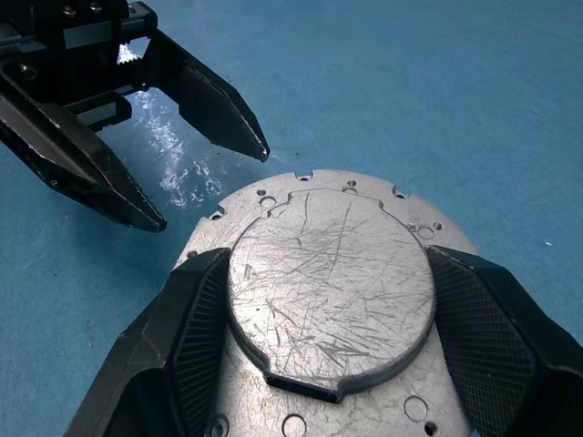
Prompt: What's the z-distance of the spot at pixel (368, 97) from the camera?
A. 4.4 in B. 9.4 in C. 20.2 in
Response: B

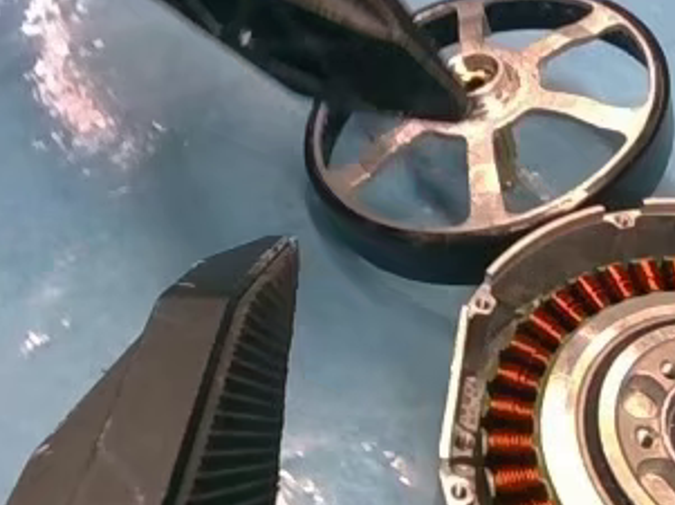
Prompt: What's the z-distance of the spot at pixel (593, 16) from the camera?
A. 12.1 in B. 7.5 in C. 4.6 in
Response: B

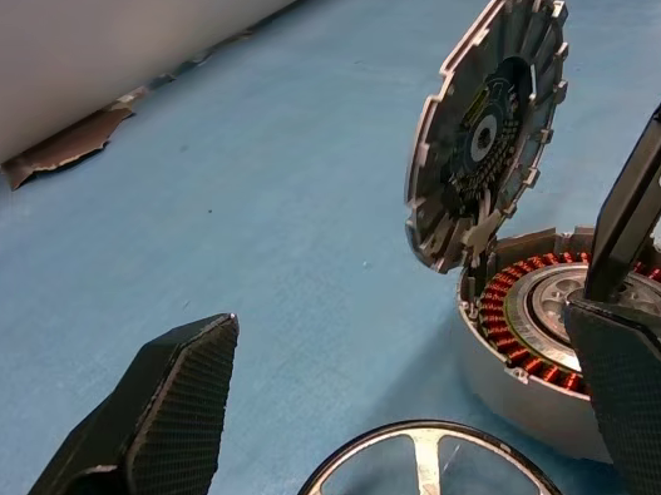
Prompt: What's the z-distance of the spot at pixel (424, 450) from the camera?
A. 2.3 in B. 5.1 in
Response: B

